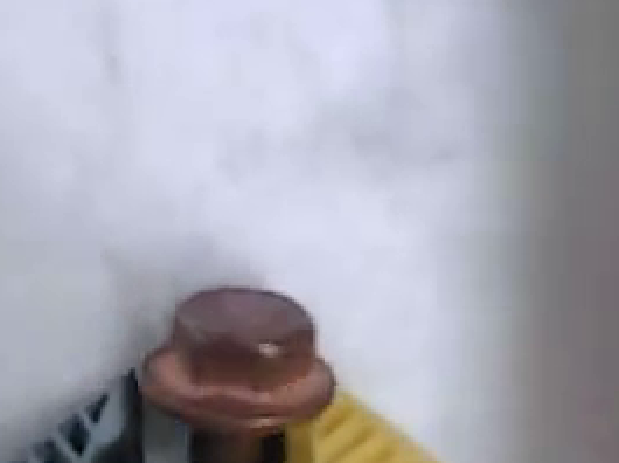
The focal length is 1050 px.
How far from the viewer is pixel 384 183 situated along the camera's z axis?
129 millimetres

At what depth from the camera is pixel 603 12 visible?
12.8 centimetres

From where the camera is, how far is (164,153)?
4.90 inches

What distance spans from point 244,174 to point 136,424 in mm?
33

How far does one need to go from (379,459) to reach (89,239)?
0.04 meters

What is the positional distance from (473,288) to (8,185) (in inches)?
2.31

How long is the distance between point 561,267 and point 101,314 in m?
0.06

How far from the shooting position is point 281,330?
0.11 m

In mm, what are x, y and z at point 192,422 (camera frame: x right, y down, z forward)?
(-13, 21, 113)

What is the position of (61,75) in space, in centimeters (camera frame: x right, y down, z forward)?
(-2.9, -1.8, 12.1)

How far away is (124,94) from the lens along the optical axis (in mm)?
122

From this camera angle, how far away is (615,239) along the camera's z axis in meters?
0.14

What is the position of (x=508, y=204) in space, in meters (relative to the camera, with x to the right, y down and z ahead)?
(0.024, -0.003, 0.132)

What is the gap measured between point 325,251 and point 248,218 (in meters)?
0.01

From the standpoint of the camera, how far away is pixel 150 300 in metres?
0.13

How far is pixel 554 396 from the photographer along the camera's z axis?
0.14 metres

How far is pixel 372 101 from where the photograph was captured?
4.94 inches

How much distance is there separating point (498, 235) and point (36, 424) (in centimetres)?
6.2
